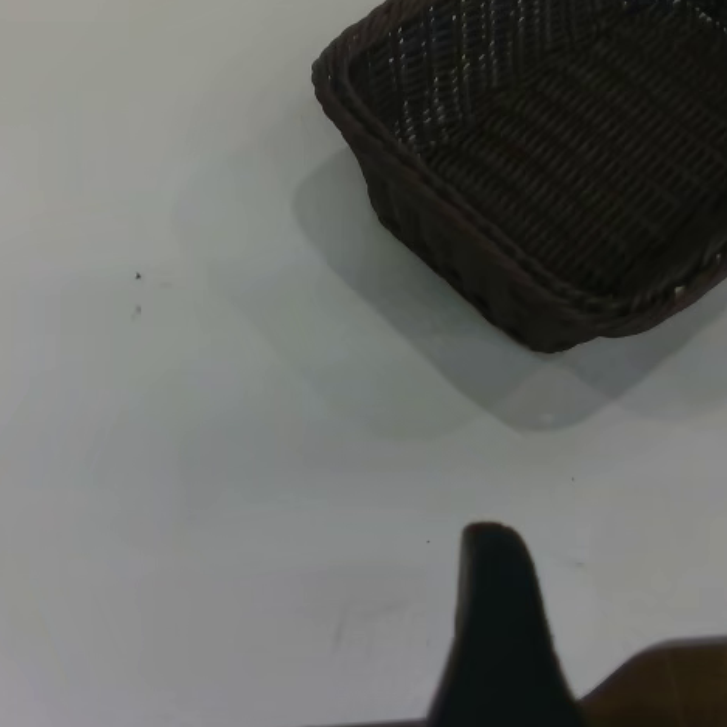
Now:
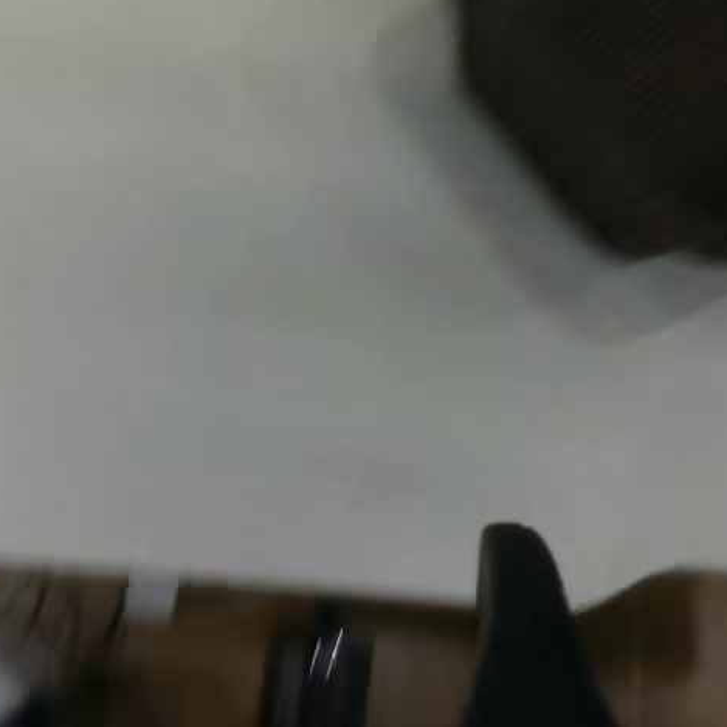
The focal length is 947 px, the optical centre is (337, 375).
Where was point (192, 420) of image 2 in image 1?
[166, 575]
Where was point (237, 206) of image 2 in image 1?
[184, 368]
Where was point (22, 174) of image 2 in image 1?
out of view
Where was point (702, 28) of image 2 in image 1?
[579, 144]
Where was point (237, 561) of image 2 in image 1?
[227, 707]
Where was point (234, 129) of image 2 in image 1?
[173, 301]
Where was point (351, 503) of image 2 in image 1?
[330, 629]
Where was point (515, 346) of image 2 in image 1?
[463, 451]
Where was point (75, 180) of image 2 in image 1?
[30, 371]
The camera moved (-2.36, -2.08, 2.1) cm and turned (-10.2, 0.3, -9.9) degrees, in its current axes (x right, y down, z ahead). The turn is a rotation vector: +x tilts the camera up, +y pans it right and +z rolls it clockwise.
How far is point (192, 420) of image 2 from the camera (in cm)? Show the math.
Same point in image 1: (166, 575)
Lens distortion: small
Without the rotation = (166, 575) rotated by (10.2, -0.3, 9.9) degrees = (147, 372)
Disparity in y = 372 - 420 = -48 px
Pixels from centre = 372 - 375 = -3 px
Depth = (focal length * move down - pixels from centre * move ahead) / disparity = (947 * (-2.08) - (-3) * 2.1) / (-48) = (-1969.76 - (-6.3)) / (-48) = -1963.46 / (-48) = 40.9 cm
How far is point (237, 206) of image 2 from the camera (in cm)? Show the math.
Same point in image 1: (184, 368)
Lens distortion: small
Without the rotation = (184, 368) rotated by (10.2, -0.3, 9.9) degrees = (194, 171)
Disparity in x = 194 - 237 = -43 px
Pixels from centre = 194 - 337 = -143 px
Depth = (focal length * move right - pixels from centre * move ahead) / disparity = (947 * (-2.36) - (-143) * 2.1) / (-43) = (-2234.92 - (-300.3)) / (-43) = -1934.62 / (-43) = 45.0 cm
